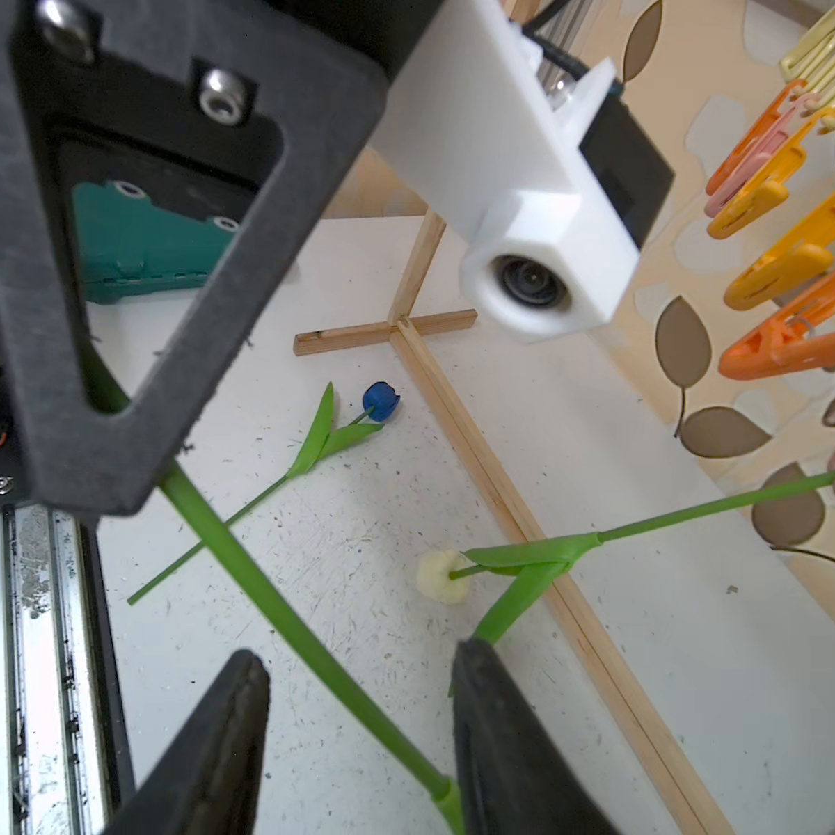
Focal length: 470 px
(1) Right or left: which way to slide the gripper toward the blue tulip at (381,398)? Format: JSON
Solution: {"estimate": "right"}
(2) Still short of the blue tulip at (381,398) after the jaws advance 0.3 m straight ahead? Format: JSON
Solution: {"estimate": true}
(3) if the hand moves 0.2 m straight ahead, does it still fall short of the stem at (280,482)
Format: JSON
Solution: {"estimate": true}
